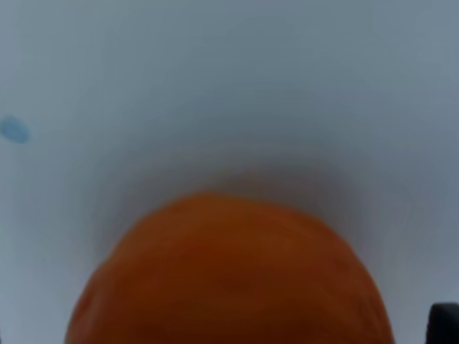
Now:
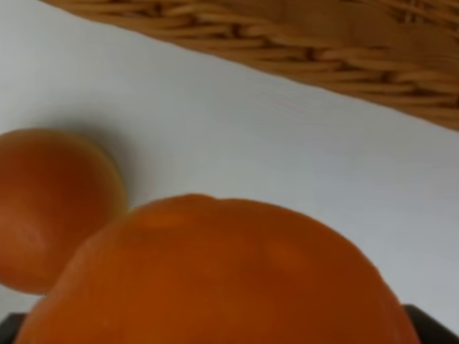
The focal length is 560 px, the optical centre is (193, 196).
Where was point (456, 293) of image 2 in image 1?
out of view
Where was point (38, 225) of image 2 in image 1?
out of view
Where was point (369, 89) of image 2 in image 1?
out of view
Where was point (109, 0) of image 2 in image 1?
out of view
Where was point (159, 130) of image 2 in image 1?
out of view
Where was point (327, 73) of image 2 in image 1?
out of view
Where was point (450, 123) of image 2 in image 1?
out of view
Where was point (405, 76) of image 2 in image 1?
out of view
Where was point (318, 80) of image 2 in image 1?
out of view
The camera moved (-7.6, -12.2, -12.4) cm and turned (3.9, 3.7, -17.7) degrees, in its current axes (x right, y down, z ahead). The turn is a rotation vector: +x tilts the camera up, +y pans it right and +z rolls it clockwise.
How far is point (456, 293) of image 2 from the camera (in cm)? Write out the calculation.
In image 1: out of view, so can't triangulate
Depth ≈ 26.2 cm
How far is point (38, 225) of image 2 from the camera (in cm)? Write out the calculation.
In image 1: out of view, so can't triangulate
Depth ≈ 20.2 cm
